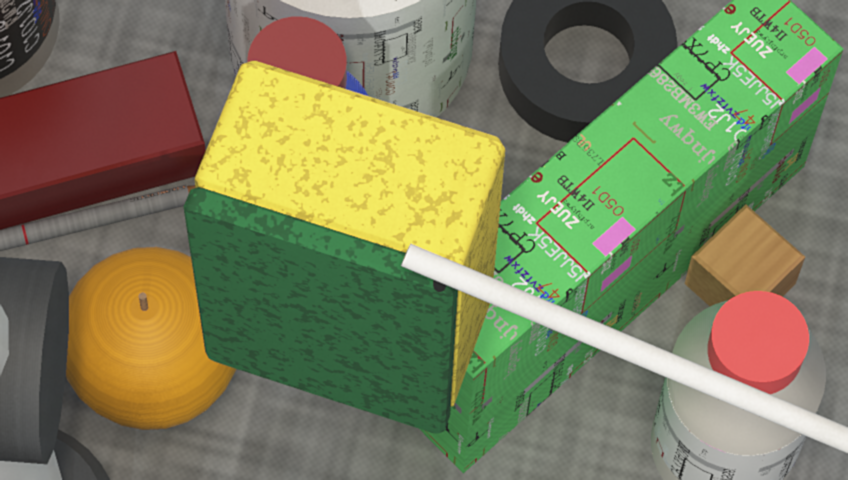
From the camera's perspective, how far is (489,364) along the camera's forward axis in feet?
3.09

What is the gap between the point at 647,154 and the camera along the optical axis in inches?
38.09

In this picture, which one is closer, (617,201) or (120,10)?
(617,201)

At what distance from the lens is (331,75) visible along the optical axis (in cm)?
91.8

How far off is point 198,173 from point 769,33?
357 millimetres

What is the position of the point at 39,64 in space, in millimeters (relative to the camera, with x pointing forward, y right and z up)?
(1076, -136, 62)

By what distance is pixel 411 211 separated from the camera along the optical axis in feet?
2.19

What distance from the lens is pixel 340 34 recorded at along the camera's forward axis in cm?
98.2

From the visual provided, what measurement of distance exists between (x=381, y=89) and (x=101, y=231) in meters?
0.11

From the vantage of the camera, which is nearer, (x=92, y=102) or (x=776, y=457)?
(x=776, y=457)

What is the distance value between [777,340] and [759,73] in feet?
0.31

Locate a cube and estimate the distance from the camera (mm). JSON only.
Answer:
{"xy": [743, 261], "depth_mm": 1028}

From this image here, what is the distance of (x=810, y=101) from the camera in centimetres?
100.4

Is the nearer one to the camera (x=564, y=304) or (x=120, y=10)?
(x=564, y=304)

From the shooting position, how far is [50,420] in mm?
837

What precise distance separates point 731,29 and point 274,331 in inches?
12.23

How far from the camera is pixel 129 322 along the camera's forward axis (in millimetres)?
985

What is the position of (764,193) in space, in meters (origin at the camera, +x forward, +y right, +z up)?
(1.055, 0.118, 0.016)
